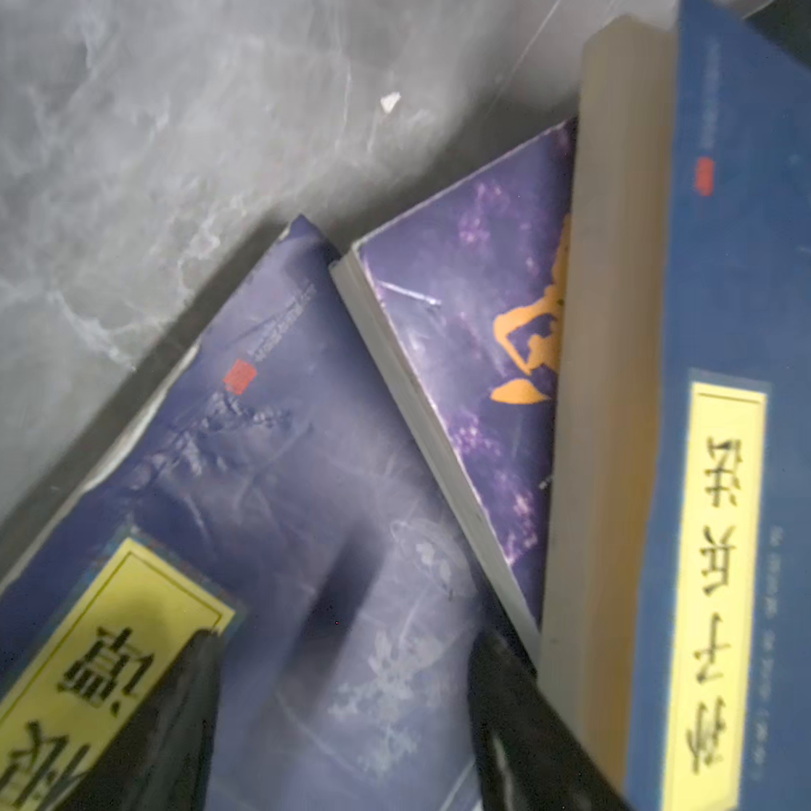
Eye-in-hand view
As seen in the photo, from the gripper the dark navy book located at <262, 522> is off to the left.
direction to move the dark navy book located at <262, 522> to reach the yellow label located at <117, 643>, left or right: left
